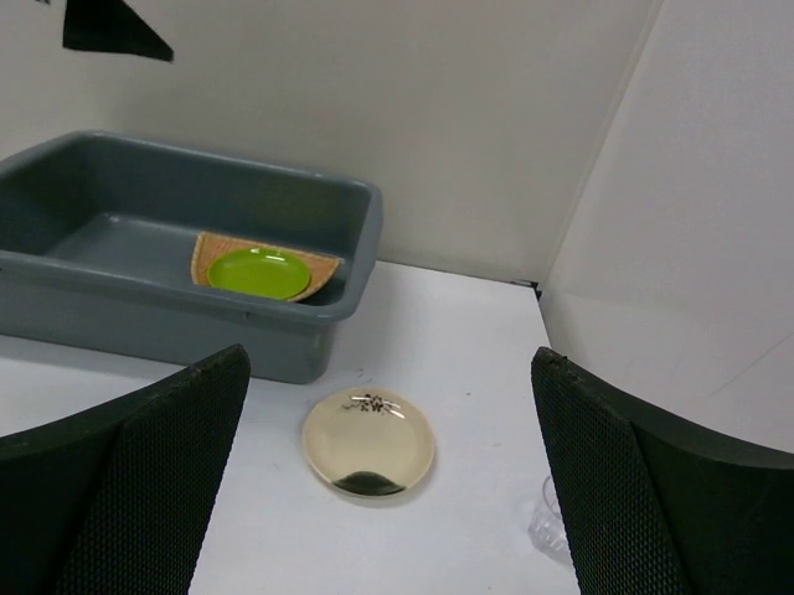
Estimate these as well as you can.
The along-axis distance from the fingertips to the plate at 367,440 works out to 15.2 cm.
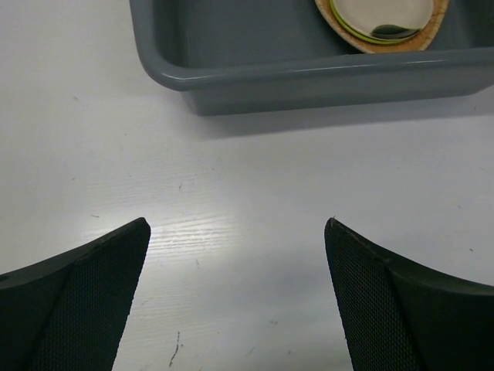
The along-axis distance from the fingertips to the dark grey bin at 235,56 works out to 35.1 cm.
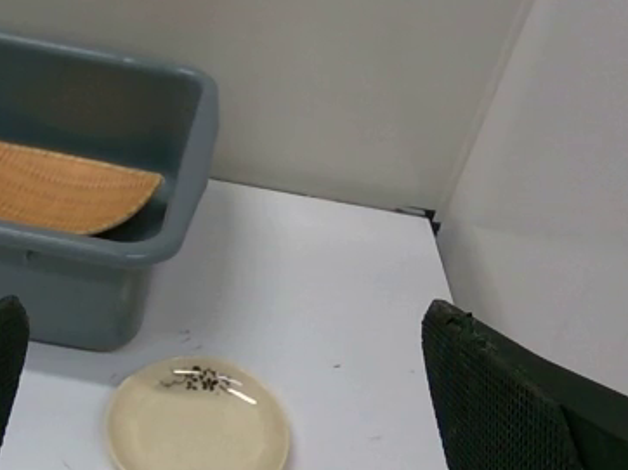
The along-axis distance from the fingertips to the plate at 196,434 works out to 14.9 cm.
